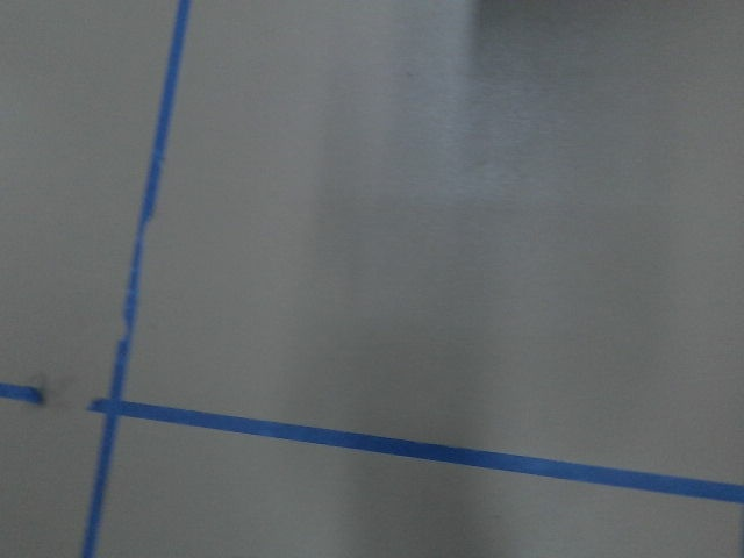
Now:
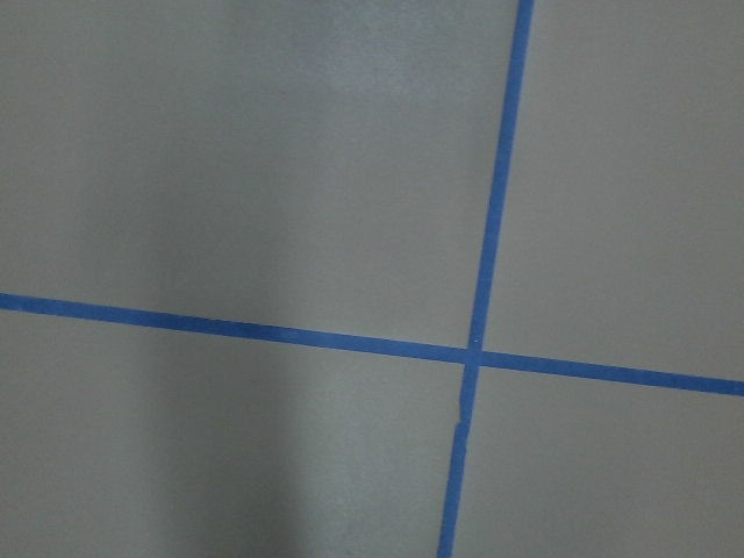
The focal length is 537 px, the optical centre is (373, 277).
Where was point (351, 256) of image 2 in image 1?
[601, 378]
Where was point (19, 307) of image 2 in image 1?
[266, 433]
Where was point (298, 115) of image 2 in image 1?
[534, 234]
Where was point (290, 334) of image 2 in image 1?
[538, 464]
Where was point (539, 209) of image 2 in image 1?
out of view
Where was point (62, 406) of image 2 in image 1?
[304, 536]
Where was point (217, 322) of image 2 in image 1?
[460, 450]
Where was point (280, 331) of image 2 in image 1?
[527, 461]
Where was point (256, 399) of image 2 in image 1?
[504, 536]
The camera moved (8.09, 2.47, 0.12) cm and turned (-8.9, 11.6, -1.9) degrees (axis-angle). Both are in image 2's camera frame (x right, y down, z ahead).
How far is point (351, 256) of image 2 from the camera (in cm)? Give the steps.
In image 1: (601, 378)
Lens distortion: small
Corrected for the turn = (601, 378) rotated by (8.9, -11.6, 1.9) degrees = (477, 295)
Parallax in x = 477 - 351 = 126 px
Pixels from centre = 477 - 373 = 104 px
Depth = (focal length × move right - pixels from centre × move ahead) / parallax = (537 × 8.09 - 104 × 0.12) / 126 = (4344.33 - 12.48) / 126 = 4331.85 / 126 = 34.4 cm
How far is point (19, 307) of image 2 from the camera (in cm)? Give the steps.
In image 1: (266, 433)
Lens distortion: small
Corrected for the turn = (266, 433) rotated by (8.9, -11.6, 1.9) degrees = (148, 347)
Parallax in x = 148 - 19 = 129 px
Pixels from centre = 148 - 373 = -225 px
Depth = (focal length × move right - pixels from centre × move ahead) / parallax = (537 × 8.09 - (-225) × 0.12) / 129 = (4344.33 - (-27)) / 129 = 4371.33 / 129 = 33.9 cm
